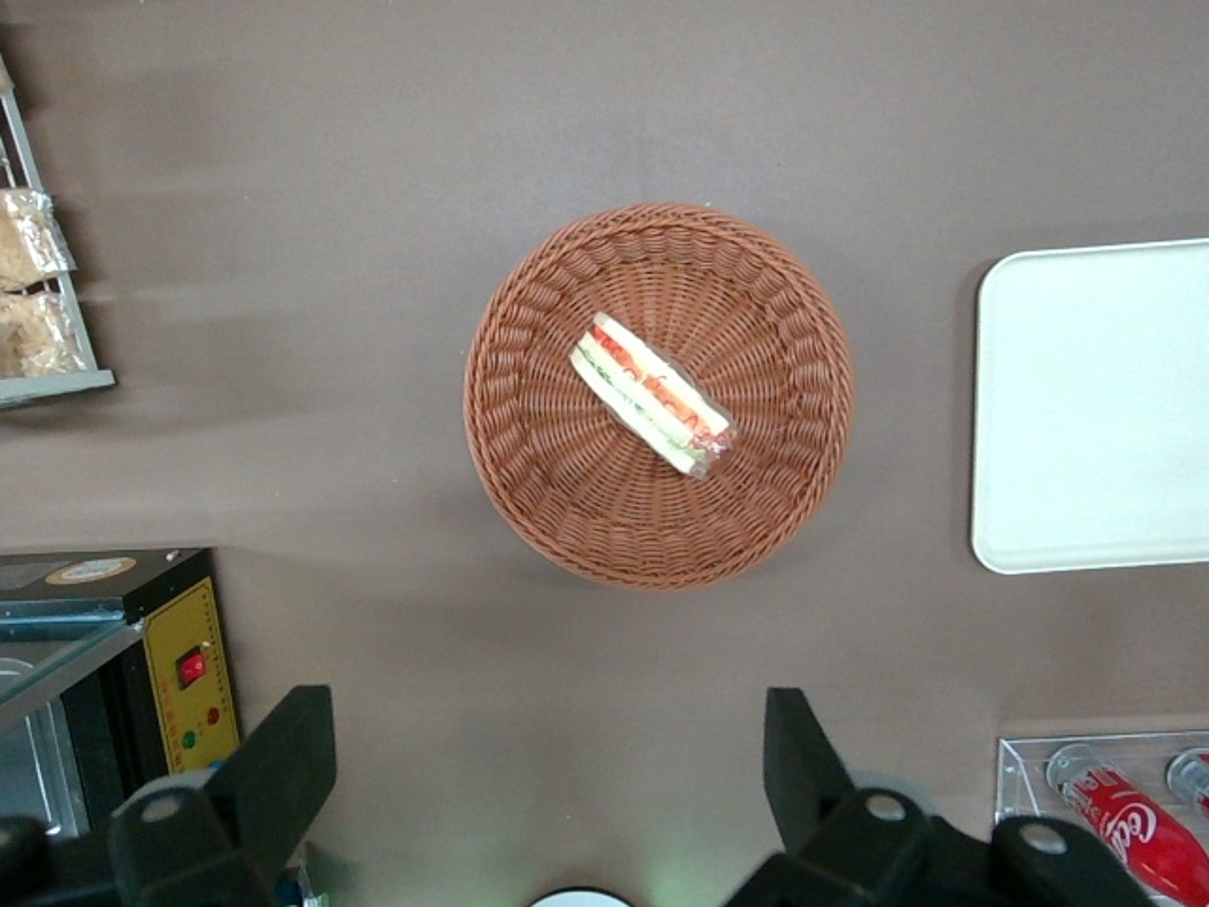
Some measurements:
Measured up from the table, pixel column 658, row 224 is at 58 mm.
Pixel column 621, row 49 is 0 mm above the table.
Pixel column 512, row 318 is 45 mm above the table.
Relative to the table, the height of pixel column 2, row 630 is 124 mm.
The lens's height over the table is 602 mm.
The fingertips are 453 mm off the table.
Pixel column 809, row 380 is 33 mm above the table.
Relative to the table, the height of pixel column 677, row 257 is 19 mm.
